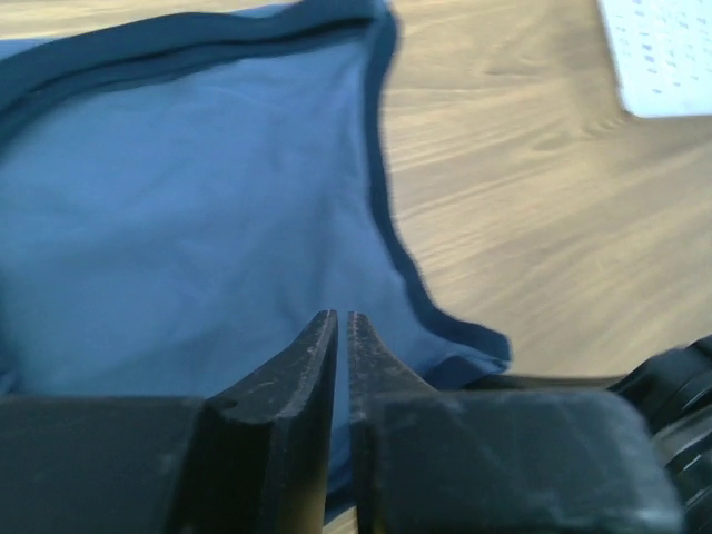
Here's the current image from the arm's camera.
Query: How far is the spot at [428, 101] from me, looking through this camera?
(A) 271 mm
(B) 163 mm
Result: (A) 271 mm
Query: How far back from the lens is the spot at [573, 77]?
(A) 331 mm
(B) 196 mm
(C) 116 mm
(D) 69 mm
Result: (A) 331 mm
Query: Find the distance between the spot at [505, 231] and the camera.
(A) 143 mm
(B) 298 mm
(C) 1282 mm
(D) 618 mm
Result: (B) 298 mm
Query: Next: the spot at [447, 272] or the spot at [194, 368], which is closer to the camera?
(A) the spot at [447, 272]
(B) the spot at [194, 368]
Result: (B) the spot at [194, 368]
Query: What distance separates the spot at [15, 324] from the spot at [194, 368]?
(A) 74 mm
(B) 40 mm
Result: (A) 74 mm
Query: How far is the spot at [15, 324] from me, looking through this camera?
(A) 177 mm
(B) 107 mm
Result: (A) 177 mm
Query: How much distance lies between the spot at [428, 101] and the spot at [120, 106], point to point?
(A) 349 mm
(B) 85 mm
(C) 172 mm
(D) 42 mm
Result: (C) 172 mm
